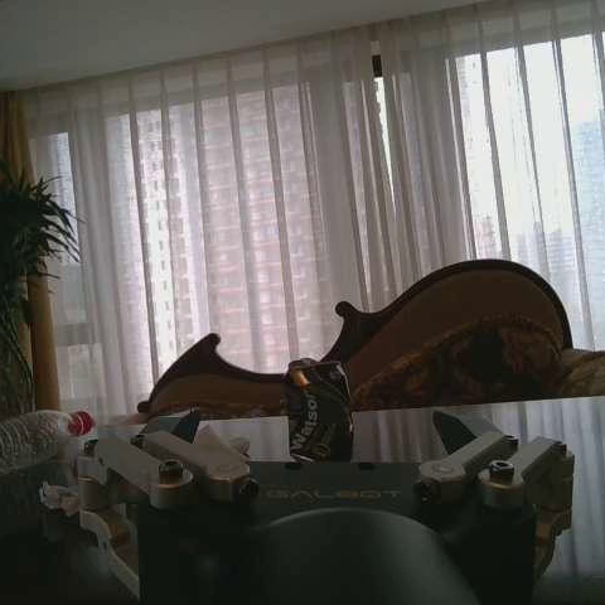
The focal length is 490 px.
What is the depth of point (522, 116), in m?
2.362
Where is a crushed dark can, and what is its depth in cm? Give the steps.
Location: (318, 396)
Edge pixels: (288, 413), (349, 408)
Apparent size = √((349 - 288)² + (413 - 408)²) = 61 px
Actual size ≈ 5.6 cm
Depth = focal length × actual size / apparent size = 490 × 5.6 / 61 = 45.0 cm
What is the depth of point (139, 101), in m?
2.660
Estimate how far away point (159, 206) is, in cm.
263.9
